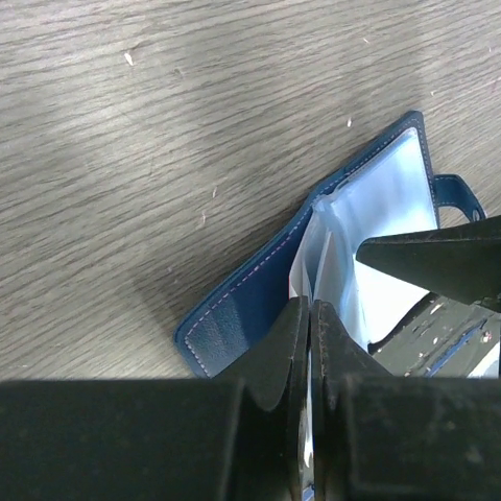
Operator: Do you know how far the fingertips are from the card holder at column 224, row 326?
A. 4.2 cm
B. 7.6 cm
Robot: A
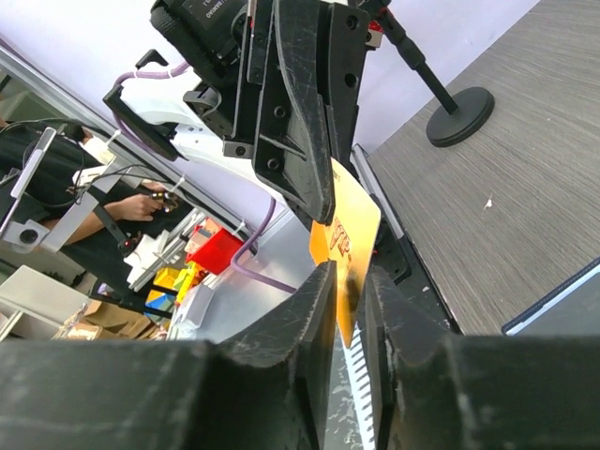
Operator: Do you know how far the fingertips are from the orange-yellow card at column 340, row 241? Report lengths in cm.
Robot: 1.7 cm
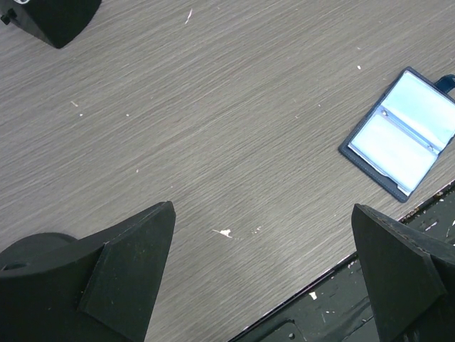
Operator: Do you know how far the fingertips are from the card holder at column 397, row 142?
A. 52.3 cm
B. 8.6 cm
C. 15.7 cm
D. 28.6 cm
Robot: D
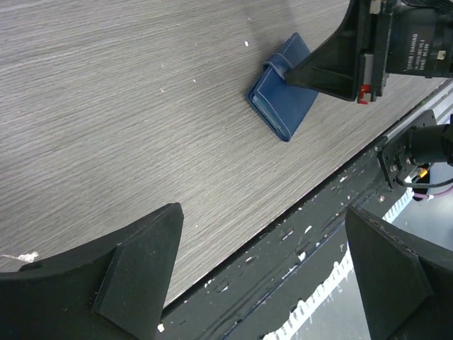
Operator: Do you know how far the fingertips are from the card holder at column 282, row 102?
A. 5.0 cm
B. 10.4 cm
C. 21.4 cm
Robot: C
